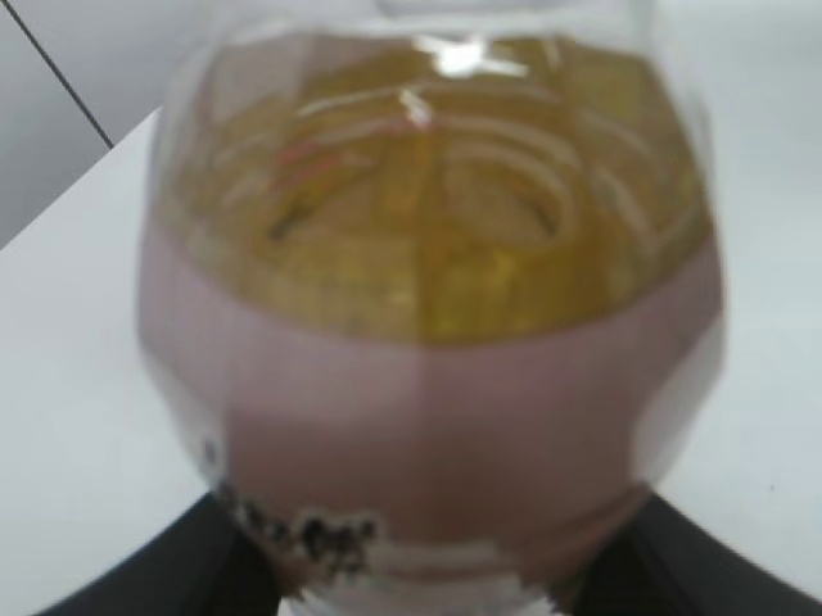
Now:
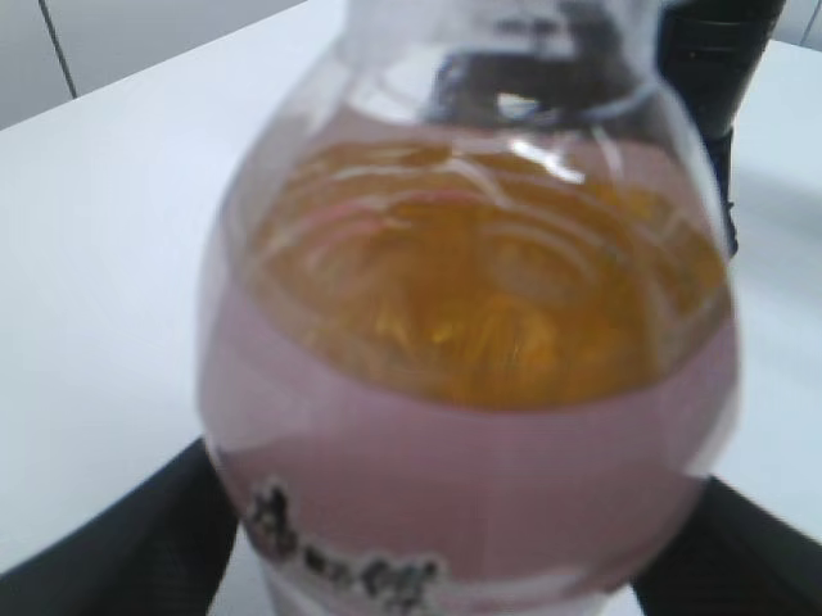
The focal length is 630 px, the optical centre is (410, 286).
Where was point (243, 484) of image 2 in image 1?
on the gripper
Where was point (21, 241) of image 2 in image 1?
[106, 297]
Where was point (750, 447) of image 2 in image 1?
out of view
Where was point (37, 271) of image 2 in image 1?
[126, 319]
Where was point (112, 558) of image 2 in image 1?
on the gripper
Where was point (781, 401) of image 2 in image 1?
out of view
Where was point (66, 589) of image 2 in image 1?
on the gripper
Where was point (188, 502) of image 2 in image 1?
on the gripper
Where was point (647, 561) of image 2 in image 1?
on the gripper
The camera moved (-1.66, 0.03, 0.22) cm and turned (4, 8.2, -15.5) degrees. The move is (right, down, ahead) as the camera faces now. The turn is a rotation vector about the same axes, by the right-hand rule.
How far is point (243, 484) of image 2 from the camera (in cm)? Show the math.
Same point in image 1: it moves with the camera, so can't triangulate
Estimated depth ≈ 9.4 cm
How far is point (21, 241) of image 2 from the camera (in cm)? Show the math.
Same point in image 1: (106, 297)
Lens distortion: small
Without the rotation = (106, 297) rotated by (-4, -8.2, 15.5) degrees = (-10, 242)
Shift in x = -10 - 21 = -31 px
Pixels from centre = -10 - 410 = -420 px
Depth = (focal length · move right - pixels from centre · move ahead) / shift = (630 · (-1.66) - (-420) · 0.22) / (-31) = (-1045.8 - (-92.4)) / (-31) = -953.4 / (-31) = 30.8 cm
